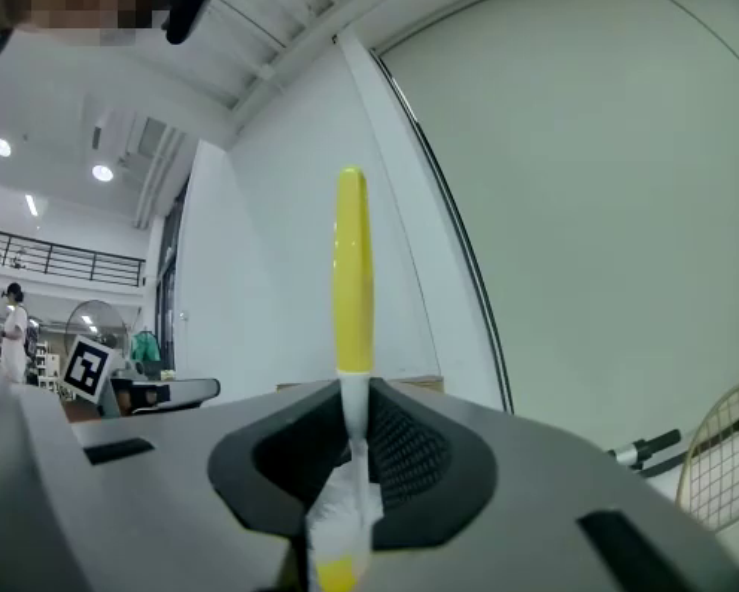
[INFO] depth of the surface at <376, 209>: 64.0 centimetres
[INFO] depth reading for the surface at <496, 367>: 59.1 centimetres
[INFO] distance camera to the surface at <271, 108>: 112.2 centimetres
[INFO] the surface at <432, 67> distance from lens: 71.1 centimetres
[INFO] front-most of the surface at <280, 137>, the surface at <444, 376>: the surface at <444, 376>
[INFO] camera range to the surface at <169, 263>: 313.4 centimetres
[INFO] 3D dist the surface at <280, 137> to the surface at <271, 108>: 45.5 centimetres
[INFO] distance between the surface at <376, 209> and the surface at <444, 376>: 49.1 centimetres
